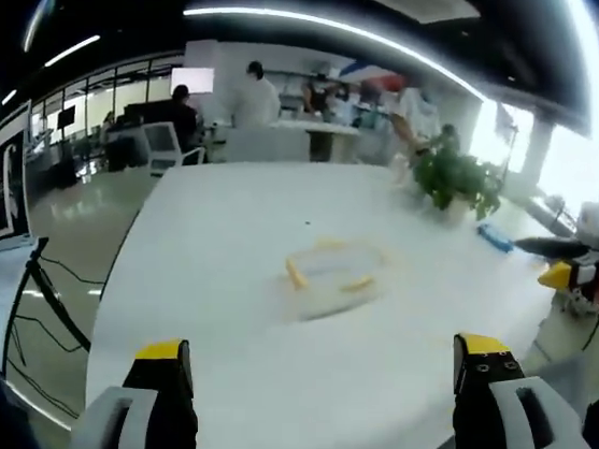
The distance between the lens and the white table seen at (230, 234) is 54.6 cm.
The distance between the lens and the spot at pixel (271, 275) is 43.8 cm.
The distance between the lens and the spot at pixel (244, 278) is 42.4 cm.
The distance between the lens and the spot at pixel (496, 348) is 6.3 cm.
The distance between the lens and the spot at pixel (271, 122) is 241.1 cm.
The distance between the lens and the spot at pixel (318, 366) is 28.1 cm.
